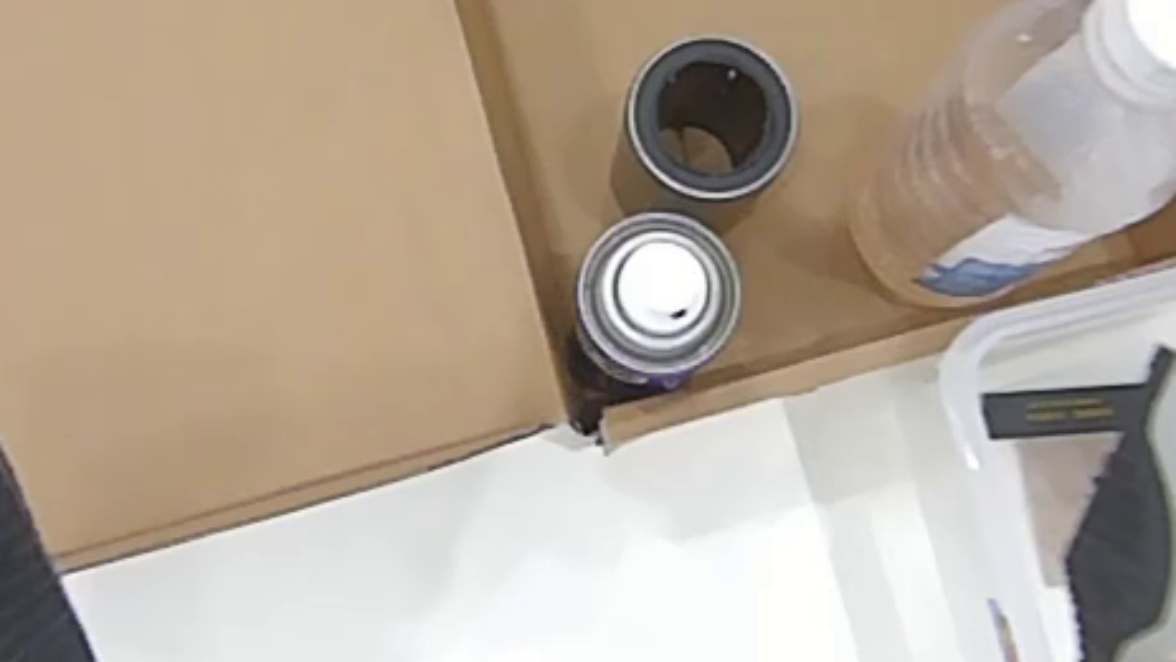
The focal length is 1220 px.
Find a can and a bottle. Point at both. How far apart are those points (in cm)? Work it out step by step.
Can: at (655, 300), depth ≈ 31.9 cm
Bottle: at (1083, 105), depth ≈ 27.7 cm
Offset across the image ≈ 10.6 cm
Depth offset = 31.9 - 27.7 = 4.2 cm
Distance = √(offset across the image² + depth offset²) = √(10.6² + 4.2²) = 11.4 cm
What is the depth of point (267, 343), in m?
0.36
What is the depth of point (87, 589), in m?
0.41
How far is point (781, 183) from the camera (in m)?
0.43
